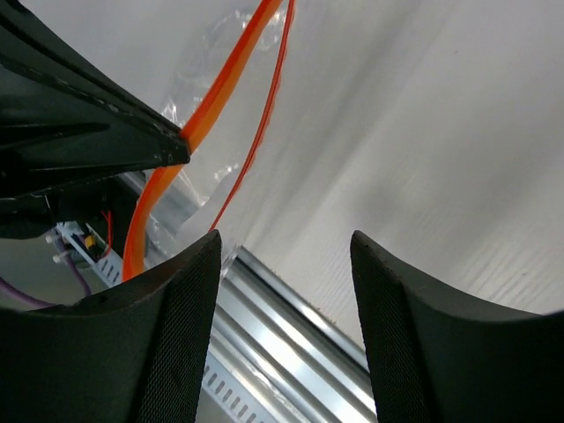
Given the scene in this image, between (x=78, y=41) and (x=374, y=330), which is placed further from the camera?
(x=78, y=41)

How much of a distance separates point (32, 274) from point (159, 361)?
526mm

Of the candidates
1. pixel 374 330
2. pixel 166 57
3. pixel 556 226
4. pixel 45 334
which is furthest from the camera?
pixel 166 57

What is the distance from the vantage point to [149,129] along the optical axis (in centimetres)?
15.2

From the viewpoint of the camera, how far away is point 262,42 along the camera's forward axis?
0.338 meters

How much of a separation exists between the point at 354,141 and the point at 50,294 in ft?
1.518

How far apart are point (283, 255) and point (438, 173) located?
0.527 ft

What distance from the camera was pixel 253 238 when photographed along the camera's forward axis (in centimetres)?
35.3

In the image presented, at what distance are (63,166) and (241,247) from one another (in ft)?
0.732

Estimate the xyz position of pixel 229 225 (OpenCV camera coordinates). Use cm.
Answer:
(-5.7, 1.8, 36.3)

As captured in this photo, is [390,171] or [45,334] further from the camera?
[390,171]

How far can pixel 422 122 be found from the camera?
0.934 ft

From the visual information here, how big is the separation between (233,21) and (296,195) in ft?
0.605

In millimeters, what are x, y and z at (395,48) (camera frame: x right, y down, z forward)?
(96, -136, 291)

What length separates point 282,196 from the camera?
0.338 meters

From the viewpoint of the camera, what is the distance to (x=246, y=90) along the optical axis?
1.149 feet

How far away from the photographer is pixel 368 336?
0.124 m

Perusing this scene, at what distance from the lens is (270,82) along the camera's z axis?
0.340 m

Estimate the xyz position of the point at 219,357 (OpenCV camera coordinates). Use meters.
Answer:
(-0.070, 0.164, 0.371)

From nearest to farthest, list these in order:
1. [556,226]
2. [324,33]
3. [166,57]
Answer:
1. [556,226]
2. [324,33]
3. [166,57]

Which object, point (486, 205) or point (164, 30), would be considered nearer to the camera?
point (486, 205)

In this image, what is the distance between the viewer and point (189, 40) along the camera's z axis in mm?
360

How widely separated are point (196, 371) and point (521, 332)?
0.096 m
